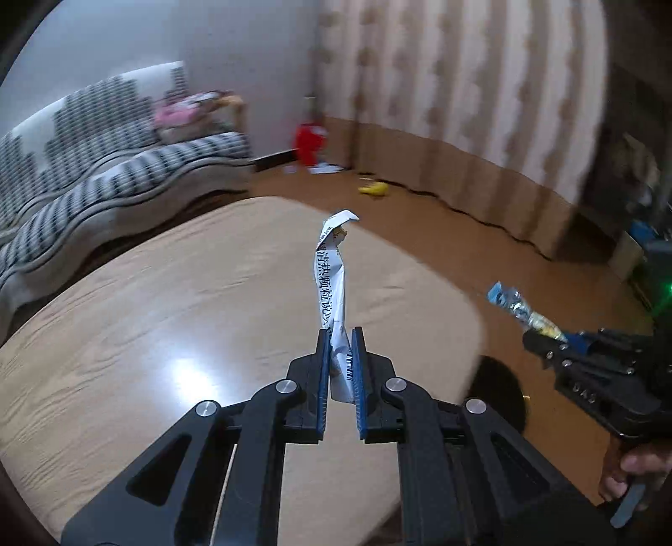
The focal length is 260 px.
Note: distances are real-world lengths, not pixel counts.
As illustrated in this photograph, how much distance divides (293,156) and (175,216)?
1516mm

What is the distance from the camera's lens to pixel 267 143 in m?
1.78

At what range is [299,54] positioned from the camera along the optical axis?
1.46m

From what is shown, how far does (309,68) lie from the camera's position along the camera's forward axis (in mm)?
1600

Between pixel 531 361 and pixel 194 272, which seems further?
pixel 531 361

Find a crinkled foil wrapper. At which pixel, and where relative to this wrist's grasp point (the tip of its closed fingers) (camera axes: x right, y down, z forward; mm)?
(521,311), offset (158, -2, 48)

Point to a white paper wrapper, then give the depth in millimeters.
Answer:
[331,276], 136 millimeters

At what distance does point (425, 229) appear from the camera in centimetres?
133.9

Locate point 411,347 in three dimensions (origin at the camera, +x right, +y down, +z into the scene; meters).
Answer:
(0.083, 0.084, 0.272)

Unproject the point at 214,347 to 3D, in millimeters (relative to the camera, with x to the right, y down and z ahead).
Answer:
(-132, 82, 249)

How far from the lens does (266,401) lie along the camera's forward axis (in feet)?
0.23

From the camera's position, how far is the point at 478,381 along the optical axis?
0.51 meters

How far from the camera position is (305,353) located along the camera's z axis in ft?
0.85

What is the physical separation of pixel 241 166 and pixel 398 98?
1.20 meters

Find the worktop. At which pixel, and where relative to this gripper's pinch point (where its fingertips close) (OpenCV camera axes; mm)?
(167, 318), offset (-211, 23, 138)

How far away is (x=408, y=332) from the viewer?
0.942 ft

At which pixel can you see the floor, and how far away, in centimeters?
(441, 248), 122.0 centimeters

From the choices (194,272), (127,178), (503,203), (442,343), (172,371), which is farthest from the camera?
(503,203)

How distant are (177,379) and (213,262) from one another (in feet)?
0.62

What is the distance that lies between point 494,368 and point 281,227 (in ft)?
1.74

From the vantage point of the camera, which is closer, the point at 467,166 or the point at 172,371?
the point at 172,371
